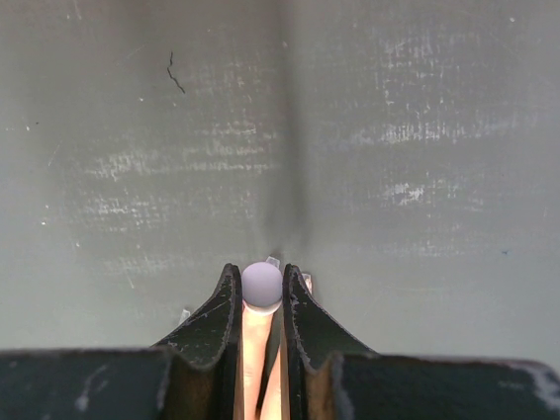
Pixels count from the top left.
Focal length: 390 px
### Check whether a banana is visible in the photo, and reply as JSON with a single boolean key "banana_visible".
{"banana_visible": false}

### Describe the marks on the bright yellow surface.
The surface is grey, not bright yellow, and it has whitish scuffs and a small dark squiggly mark.

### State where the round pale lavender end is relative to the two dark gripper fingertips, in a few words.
Between the two fingertips

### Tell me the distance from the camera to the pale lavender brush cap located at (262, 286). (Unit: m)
0.118

